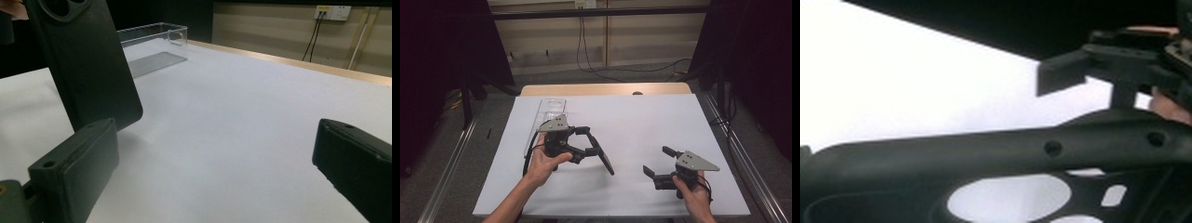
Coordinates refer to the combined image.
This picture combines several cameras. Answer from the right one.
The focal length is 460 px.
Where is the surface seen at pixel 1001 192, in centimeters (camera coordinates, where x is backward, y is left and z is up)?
(-35.7, -0.3, -6.4)

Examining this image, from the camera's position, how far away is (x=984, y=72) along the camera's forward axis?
0.52 metres

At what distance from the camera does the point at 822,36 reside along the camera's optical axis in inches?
19.80

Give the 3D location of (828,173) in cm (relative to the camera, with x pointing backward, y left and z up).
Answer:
(-7.7, 3.0, -1.1)

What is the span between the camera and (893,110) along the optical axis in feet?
1.37

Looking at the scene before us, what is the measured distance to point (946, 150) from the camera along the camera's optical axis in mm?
79

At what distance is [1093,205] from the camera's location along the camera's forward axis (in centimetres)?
9.3

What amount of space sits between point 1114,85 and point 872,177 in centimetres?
27.5

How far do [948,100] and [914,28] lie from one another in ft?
0.54

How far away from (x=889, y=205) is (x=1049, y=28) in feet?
3.17

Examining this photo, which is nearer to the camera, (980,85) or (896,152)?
(896,152)

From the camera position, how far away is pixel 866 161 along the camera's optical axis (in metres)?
0.08

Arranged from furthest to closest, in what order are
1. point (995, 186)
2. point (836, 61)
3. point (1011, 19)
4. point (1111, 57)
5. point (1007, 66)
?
point (1011, 19) > point (1007, 66) > point (836, 61) > point (995, 186) > point (1111, 57)

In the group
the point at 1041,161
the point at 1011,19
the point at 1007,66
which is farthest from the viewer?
the point at 1011,19

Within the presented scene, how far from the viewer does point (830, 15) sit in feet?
1.81

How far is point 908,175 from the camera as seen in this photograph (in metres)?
0.08

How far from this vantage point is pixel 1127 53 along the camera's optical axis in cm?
31.9

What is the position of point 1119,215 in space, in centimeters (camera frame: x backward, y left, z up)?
(-9.3, -2.4, -2.1)

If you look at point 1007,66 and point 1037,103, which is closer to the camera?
point 1037,103

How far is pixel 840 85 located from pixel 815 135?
83 millimetres

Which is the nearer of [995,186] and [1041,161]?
[1041,161]

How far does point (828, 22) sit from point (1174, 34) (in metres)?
0.39
